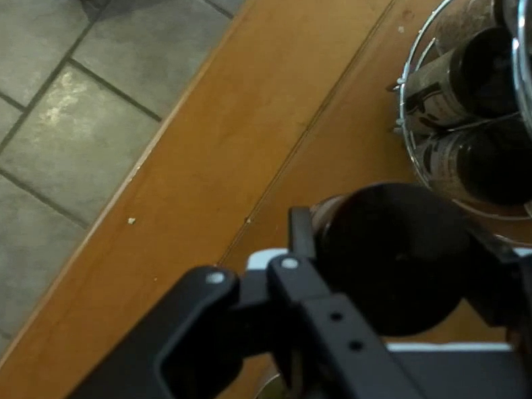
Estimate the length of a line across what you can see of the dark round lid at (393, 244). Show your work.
Physical size: about 4.3 cm
Endpoints: (342, 194), (456, 306)
Size in the image = sqrt((456 - 342)^2 + (306 - 194)^2) = 160 px
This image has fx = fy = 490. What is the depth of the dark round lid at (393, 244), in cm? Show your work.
Depth = focal length * physical size / size in the image = 490 * 4.3 / 160 = 13.2 cm
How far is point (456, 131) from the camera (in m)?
0.27
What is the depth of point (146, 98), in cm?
117.8
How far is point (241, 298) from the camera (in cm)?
11.8
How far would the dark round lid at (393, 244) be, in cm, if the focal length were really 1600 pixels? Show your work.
Depth = focal length * physical size / size in the image = 1600 * 4.3 / 160 = 43.0 cm
